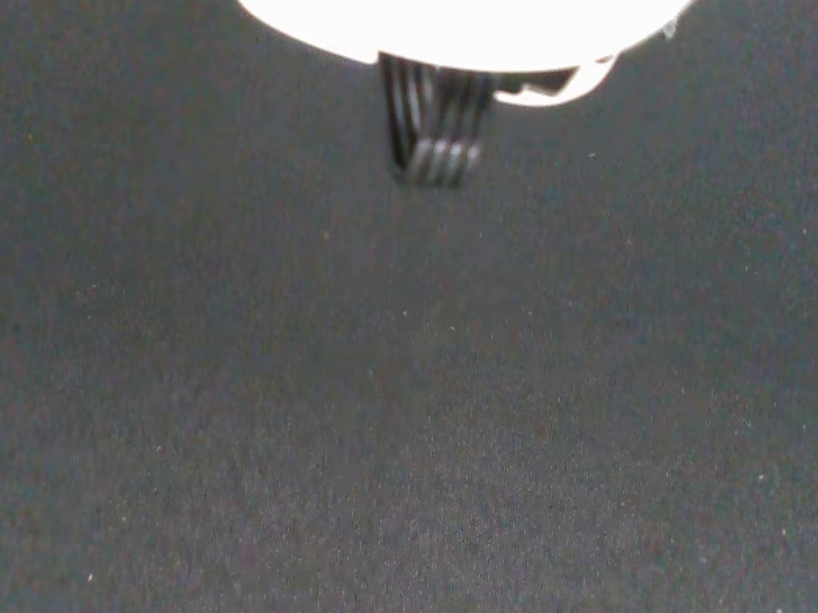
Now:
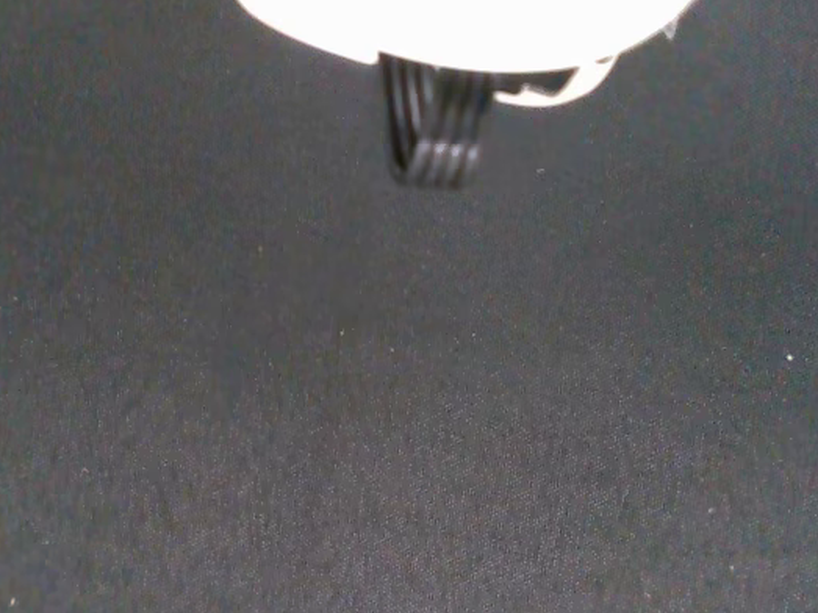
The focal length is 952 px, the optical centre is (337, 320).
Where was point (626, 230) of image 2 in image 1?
[673, 211]
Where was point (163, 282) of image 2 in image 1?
[233, 268]
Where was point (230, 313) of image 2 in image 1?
[297, 296]
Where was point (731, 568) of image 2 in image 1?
[783, 533]
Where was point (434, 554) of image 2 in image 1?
[495, 524]
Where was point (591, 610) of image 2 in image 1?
[649, 576]
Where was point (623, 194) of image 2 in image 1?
[669, 177]
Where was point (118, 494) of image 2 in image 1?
[191, 471]
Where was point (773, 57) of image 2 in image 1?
[806, 47]
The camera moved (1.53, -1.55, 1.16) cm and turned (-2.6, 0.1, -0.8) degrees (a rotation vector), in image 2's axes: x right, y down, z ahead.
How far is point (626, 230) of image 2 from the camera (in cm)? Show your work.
Match in image 1: (673, 211)
Lens distortion: small
Corrected for the turn = (673, 211) rotated by (2.6, -0.1, 0.8) degrees = (675, 172)
Parallax in y = 172 − 230 = -58 px
Pixels from centre = 172 − 320 = -148 px
Depth = (focal length × move down − pixels from centre × move ahead) ÷ parallax = (952 × (-1.55) − (-148) × 1.16) ÷ (-58) = (-1475.6 − (-171.68)) ÷ (-58) = -1303.92 ÷ (-58) = 22.5 cm
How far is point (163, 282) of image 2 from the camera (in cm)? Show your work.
Match in image 1: (233, 268)
Lens distortion: small
Corrected for the turn = (233, 268) rotated by (2.6, -0.1, 0.8) degrees = (232, 223)
Parallax in x = 232 − 163 = 69 px
Pixels from centre = 232 − 337 = -105 px
Depth = (focal length × move right − pixels from centre × move ahead) ÷ parallax = (952 × 1.53 − (-105) × 1.16) ÷ 69 = (1456.56 − (-121.8)) ÷ 69 = 1578.36 ÷ 69 = 22.9 cm
